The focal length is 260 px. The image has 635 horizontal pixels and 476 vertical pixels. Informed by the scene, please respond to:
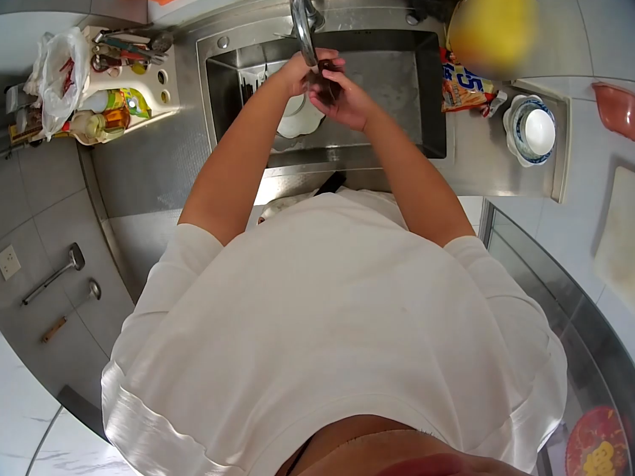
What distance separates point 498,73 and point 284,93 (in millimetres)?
468

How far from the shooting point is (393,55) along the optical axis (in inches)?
26.71

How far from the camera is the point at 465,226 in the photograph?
372mm

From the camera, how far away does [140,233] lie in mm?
840

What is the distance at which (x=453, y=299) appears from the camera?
0.709 feet

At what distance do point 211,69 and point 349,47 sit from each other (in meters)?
0.588

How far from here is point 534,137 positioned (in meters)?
0.490

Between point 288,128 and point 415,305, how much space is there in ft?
2.246

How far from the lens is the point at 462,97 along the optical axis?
1.626ft

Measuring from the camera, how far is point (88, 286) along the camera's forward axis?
2.233ft

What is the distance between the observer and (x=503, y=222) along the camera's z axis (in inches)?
50.00

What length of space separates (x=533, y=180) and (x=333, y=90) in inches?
30.08

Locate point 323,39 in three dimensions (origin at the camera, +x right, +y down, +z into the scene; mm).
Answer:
(29, -815, 844)

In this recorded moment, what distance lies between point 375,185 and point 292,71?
0.390 meters

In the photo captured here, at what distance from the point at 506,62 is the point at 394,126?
0.326 metres

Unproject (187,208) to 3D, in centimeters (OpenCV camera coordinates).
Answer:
(-17.7, -4.0, 32.4)

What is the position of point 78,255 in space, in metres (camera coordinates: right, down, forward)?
(-0.900, 0.067, 0.673)

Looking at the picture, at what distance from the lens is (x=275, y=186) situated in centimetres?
74.2
